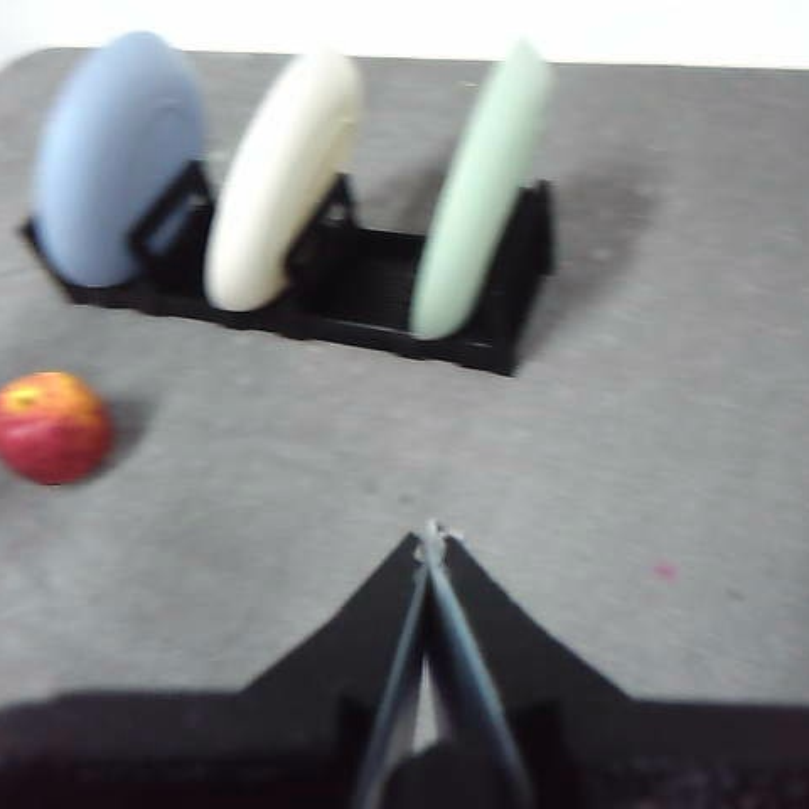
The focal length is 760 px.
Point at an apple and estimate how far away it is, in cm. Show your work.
Position in the image: (48, 425)
Edges: (6, 385), (92, 471)
Size in the image = √((92 - 6)² + (471 - 385)²) = 122 px
True size ≈ 7.8 cm
Depth = focal length · true size / size in the image = 760 · 7.8 / 122 = 48.6 cm
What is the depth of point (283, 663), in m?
0.08
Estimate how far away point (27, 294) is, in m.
0.67
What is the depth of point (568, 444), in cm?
48.4
